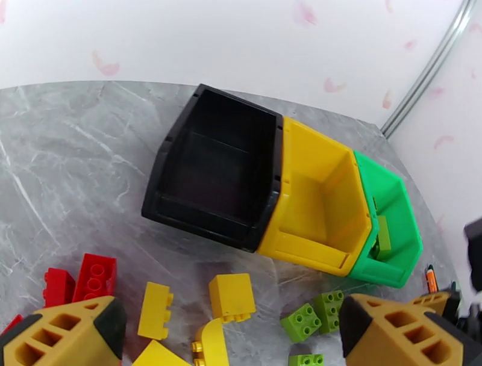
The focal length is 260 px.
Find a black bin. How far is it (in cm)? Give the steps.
Location: (204, 218)
Edges: (160, 146), (280, 186)
Size in pixels = √((280 − 160)² + (186 − 146)²) = 126 px
Physical size ≈ 11.8 cm
Distance from the camera = focal length × physical size ÷ size in pixels = 260 × 11.8 ÷ 126 = 24.3 cm
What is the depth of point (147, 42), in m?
0.353
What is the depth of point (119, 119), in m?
0.335
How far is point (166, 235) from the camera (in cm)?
25.8
